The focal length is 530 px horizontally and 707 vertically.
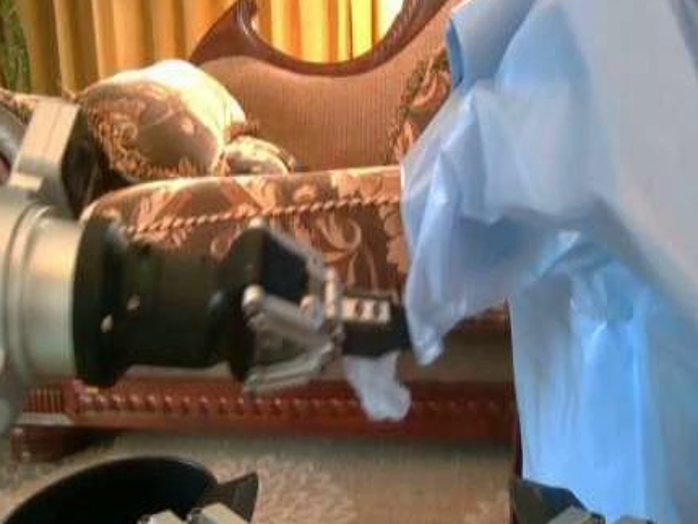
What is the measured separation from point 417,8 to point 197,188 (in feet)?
3.779

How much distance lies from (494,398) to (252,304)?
0.868 metres

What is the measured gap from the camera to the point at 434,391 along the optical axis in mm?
1049

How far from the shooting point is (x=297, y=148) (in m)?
1.816

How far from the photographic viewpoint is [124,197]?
3.468ft

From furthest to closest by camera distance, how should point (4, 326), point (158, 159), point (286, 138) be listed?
point (286, 138) > point (158, 159) > point (4, 326)

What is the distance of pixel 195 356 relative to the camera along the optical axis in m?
0.278

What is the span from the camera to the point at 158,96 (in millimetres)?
1232

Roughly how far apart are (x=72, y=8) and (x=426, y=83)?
2.069 m

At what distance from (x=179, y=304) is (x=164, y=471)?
415 mm

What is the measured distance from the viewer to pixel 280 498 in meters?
1.036

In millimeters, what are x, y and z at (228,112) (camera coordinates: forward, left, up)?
(1667, 373, 344)

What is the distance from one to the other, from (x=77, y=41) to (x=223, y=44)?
4.215 ft

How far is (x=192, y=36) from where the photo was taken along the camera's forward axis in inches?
105.45

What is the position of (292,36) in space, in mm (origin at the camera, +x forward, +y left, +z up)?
(2596, 266, 805)

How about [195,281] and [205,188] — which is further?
[205,188]

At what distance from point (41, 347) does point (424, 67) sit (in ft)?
4.737

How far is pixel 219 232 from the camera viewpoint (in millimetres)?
990

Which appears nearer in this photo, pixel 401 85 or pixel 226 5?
pixel 401 85

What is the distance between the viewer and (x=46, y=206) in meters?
0.264

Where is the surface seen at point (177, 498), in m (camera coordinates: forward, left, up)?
(0.610, 0.202, -0.211)

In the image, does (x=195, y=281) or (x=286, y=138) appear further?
(x=286, y=138)

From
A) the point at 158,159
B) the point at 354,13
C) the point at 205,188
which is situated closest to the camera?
the point at 205,188
